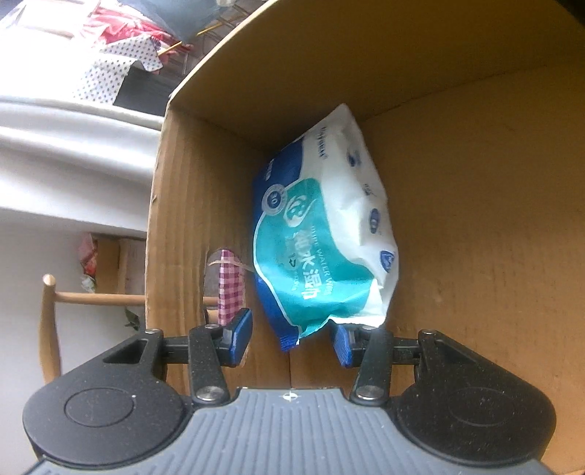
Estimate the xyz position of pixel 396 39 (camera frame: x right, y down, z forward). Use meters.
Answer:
(0.054, -0.107, 0.101)

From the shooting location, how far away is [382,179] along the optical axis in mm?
163

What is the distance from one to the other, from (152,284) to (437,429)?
0.522 feet

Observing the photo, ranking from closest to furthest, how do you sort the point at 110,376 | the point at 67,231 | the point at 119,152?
the point at 110,376, the point at 119,152, the point at 67,231

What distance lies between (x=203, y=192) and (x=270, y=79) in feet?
0.293

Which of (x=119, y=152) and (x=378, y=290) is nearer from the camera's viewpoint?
(x=378, y=290)

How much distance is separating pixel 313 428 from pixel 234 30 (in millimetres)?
165

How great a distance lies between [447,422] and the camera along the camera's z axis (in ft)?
0.158

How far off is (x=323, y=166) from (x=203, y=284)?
108mm

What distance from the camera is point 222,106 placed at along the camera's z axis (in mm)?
163

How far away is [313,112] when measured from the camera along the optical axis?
0.564 ft

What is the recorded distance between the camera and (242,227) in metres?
0.205

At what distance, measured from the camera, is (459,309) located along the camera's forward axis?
12.4 centimetres

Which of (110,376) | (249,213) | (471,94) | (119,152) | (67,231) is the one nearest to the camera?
(110,376)

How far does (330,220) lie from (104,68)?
125.7 centimetres

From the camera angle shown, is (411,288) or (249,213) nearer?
(411,288)

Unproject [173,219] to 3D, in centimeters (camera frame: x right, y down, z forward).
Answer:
(-7.7, -1.9, 16.6)

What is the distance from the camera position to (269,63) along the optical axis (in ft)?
0.415

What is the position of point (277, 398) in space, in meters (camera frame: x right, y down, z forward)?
(-0.003, 0.037, 0.061)

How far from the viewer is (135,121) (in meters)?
0.811

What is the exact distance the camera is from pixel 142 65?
883 millimetres

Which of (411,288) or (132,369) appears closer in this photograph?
(132,369)
